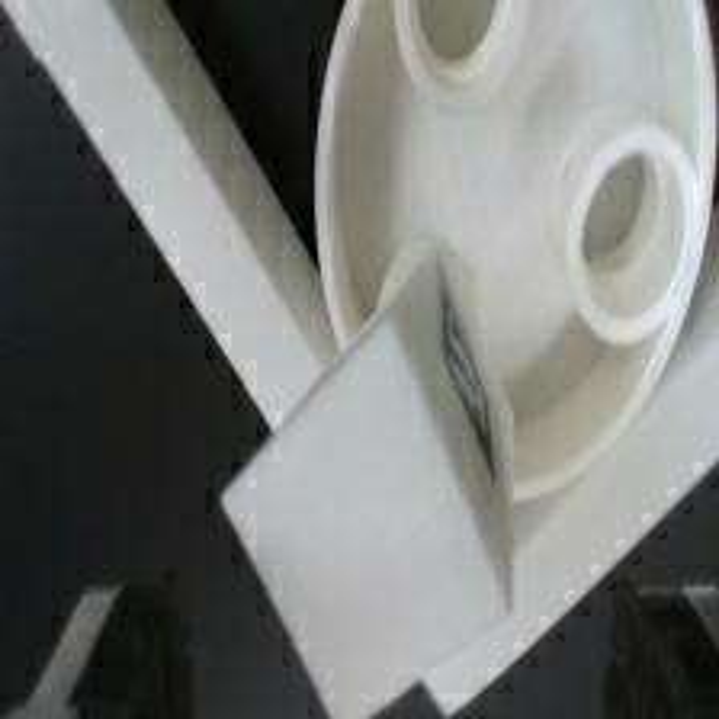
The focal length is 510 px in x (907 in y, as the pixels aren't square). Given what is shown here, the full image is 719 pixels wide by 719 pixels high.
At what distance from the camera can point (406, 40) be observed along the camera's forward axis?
12.8 cm

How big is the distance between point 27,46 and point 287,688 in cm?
16.6

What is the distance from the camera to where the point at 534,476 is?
0.513 ft

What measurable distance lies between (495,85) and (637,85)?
0.043m

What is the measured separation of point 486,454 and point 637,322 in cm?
6.4

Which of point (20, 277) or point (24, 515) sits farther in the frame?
point (24, 515)

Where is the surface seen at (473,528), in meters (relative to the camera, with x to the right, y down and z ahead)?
(0.018, 0.016, 0.082)

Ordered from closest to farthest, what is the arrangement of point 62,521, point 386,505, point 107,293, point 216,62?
point 386,505 < point 216,62 < point 107,293 < point 62,521

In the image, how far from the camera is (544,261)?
157 mm

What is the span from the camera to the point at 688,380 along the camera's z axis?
0.466 ft

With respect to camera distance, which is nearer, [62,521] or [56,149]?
[56,149]

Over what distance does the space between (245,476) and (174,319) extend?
0.109 meters

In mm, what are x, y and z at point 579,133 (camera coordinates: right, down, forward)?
(62, -36, 147)

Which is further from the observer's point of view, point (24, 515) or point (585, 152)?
point (24, 515)

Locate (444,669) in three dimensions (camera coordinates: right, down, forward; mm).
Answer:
(27, 61, 173)

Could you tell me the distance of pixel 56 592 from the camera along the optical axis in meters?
0.216

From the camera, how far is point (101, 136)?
136 mm

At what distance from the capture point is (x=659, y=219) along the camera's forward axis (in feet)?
0.470

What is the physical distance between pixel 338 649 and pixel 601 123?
0.108 m

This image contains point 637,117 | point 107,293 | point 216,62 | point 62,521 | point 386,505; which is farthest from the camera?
point 62,521

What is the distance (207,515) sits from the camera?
20.0cm

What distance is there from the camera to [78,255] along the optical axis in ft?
0.585
